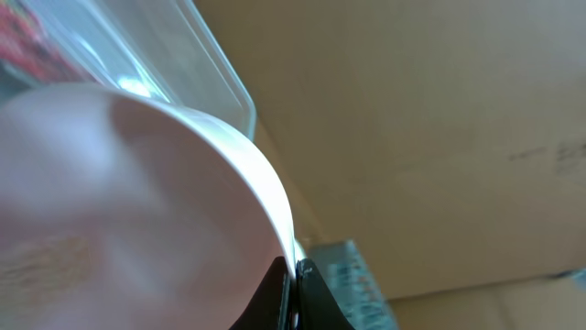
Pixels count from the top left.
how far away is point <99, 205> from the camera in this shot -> 12.9 centimetres
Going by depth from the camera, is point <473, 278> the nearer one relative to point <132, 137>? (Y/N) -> N
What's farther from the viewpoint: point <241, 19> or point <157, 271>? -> point <241, 19>
